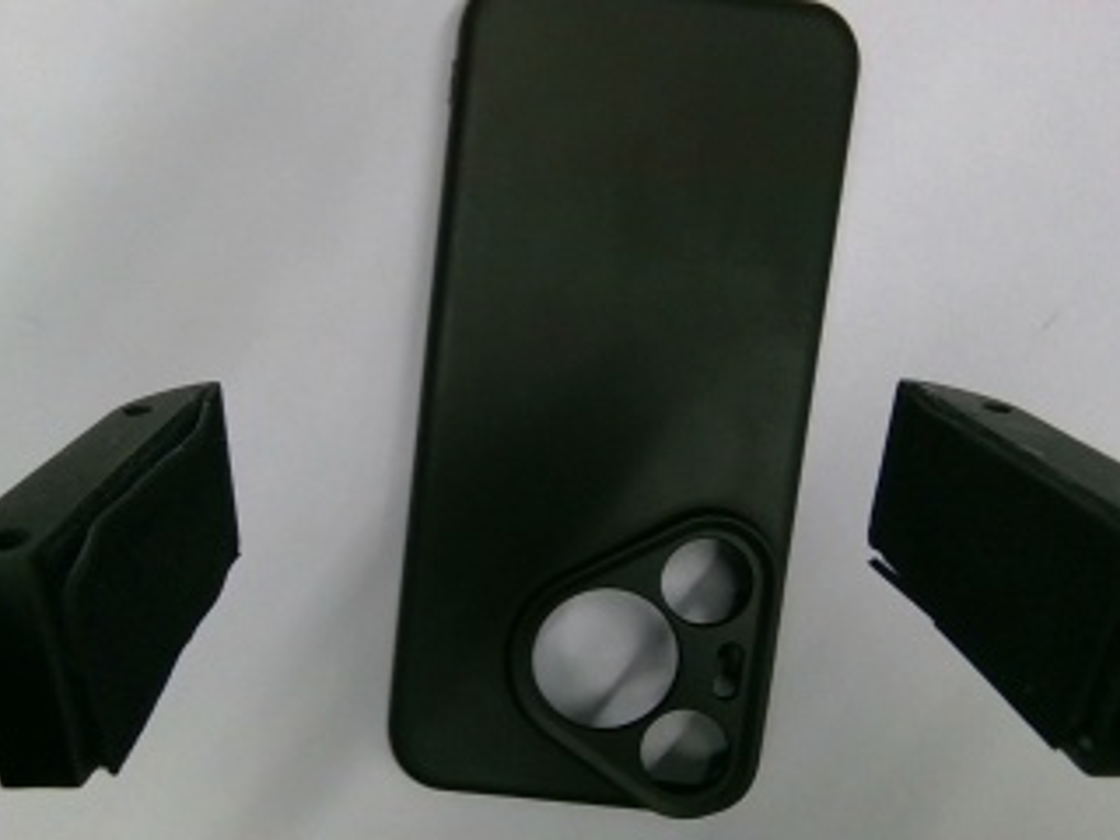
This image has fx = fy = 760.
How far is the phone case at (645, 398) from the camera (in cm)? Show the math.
True span ≈ 7.6 cm
Edge pixels: (426, 372), (805, 417)
Span in pixels = √((805 - 426)² + (417 - 372)²) = 382 px
Distance from the camera = focal length × true span / span in pixels = 760 × 7.6 / 382 = 15.1 cm
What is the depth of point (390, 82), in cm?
15.3
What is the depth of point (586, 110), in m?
0.14
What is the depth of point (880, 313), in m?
0.16
